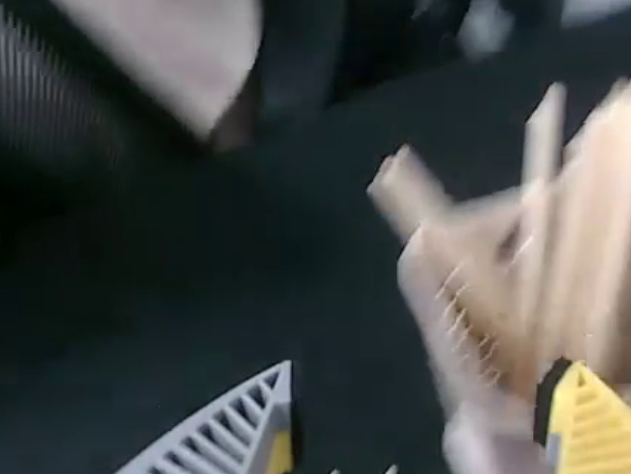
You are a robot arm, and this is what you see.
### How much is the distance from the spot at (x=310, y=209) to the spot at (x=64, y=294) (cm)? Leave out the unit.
16.4

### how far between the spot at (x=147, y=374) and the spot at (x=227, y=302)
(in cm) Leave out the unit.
6.1

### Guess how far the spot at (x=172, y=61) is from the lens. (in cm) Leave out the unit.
50.4

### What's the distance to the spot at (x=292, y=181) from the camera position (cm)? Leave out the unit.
43.9

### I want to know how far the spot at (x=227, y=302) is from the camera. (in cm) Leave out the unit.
40.4

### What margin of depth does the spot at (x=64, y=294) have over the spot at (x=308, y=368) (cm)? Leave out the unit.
5.8

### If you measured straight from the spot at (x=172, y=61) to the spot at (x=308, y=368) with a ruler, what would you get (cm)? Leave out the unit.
26.1

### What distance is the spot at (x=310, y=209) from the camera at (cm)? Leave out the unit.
42.5

